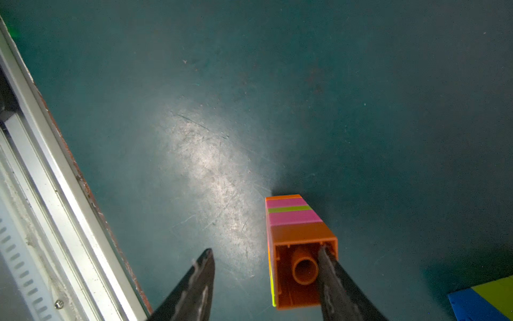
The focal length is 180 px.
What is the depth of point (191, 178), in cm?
18.4
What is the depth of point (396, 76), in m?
0.15
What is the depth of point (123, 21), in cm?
18.5
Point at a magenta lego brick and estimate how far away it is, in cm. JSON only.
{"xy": [298, 216], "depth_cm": 12.2}
